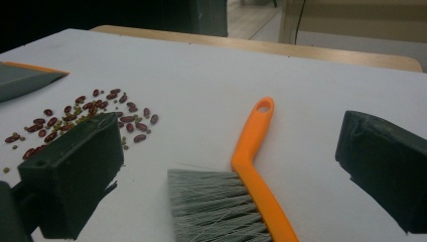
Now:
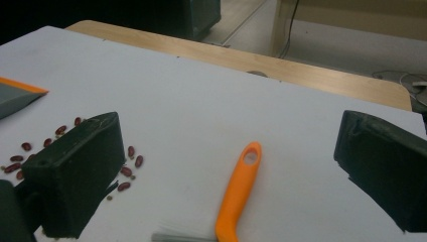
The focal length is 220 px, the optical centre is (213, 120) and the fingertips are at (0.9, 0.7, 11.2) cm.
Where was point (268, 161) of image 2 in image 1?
[281, 114]
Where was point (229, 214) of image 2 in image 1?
[246, 148]
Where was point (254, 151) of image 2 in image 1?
[267, 104]
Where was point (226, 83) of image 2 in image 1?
[235, 60]
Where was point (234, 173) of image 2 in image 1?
[248, 120]
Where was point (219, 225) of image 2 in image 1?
[235, 158]
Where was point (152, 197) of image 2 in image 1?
[167, 146]
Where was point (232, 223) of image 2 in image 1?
[249, 156]
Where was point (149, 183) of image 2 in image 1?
[164, 136]
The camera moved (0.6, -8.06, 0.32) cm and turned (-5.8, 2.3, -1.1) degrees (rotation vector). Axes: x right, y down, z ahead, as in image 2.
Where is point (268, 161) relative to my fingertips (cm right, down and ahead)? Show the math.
Same point in image 1: (281, 114)
Lens distortion: small
Without the rotation = (281, 114) rotated by (5.8, -2.3, 1.1) degrees = (272, 93)
Shift in y = 93 - 161 = -68 px
Pixels from centre = 93 - 120 = -27 px
Depth = (focal length * move down - pixels from centre * move ahead) / shift = (220 * (-8.06) - (-27) * 0.32) / (-68) = (-1773.2 - (-8.64)) / (-68) = -1764.56 / (-68) = 25.9 cm
Right of the camera = (x - centre x) * depth / focal length = (268 - 213) * 25.9 / 220 = 6.5 cm
Down from the camera = (y - centre y) * depth / focal length = (161 - 120) * 25.9 / 220 = 4.8 cm
From the fingertips = (right, down, depth) - fingertips = (6.5, 4.8, 25.9) - (0.9, 0.7, 11.2) = (5.6, 4.1, 14.7) cm
Between the fingers? no
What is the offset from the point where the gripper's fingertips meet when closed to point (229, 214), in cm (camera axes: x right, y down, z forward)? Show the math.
Same point in image 1: (246, 148)
Lens distortion: small
Without the rotation = (246, 148) rotated by (5.8, -2.3, 1.1) degrees = (236, 126)
Shift in y = 126 - 214 = -88 px
Pixels from centre = 126 - 120 = 6 px
Depth = (focal length * move down - pixels from centre * move ahead) / shift = (220 * (-8.06) - 6 * 0.32) / (-88) = (-1773.2 - 1.92) / (-88) = -1775.12 / (-88) = 20.2 cm
Right of the camera = (x - centre x) * depth / focal length = (229 - 213) * 20.2 / 220 = 1.5 cm
Down from the camera = (y - centre y) * depth / focal length = (214 - 120) * 20.2 / 220 = 8.6 cm
From the fingertips = (right, down, depth) - fingertips = (1.5, 8.6, 20.2) - (0.9, 0.7, 11.2) = (0.6, 7.9, 9.0) cm
Between the fingers? no
